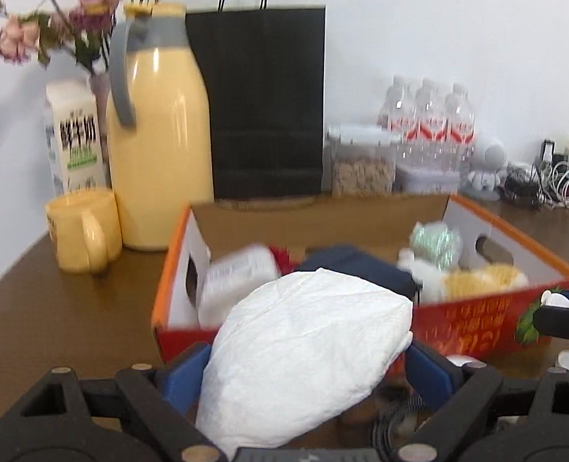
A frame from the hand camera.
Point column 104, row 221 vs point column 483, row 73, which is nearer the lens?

point column 104, row 221

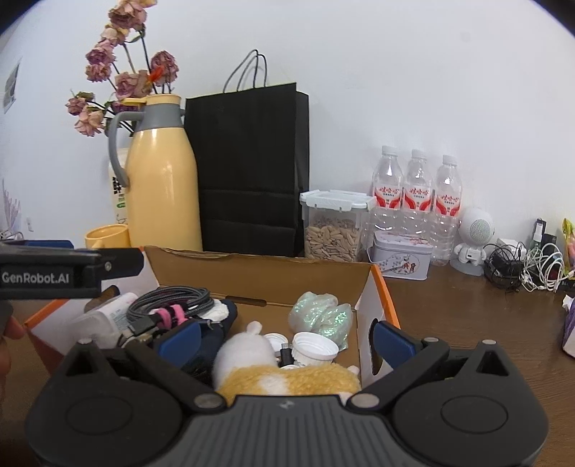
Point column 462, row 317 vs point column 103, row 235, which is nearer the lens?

point column 462, row 317

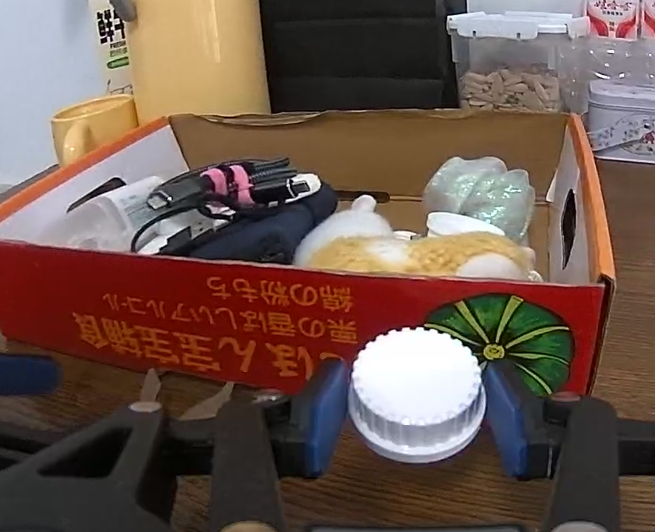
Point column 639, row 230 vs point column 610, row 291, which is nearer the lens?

point column 610, row 291

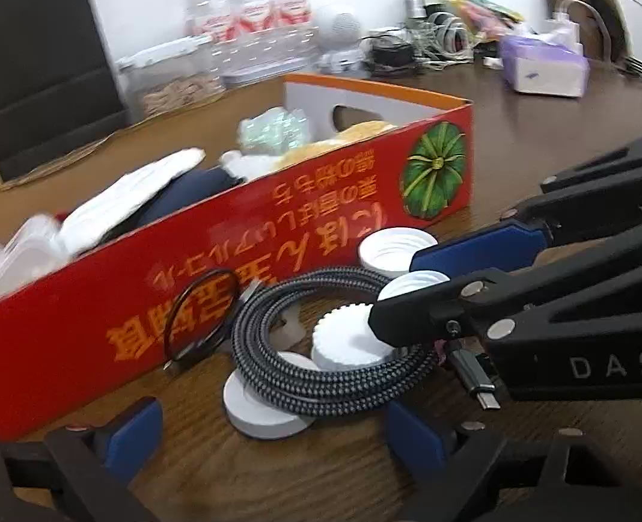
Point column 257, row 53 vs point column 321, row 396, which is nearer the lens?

point column 321, row 396

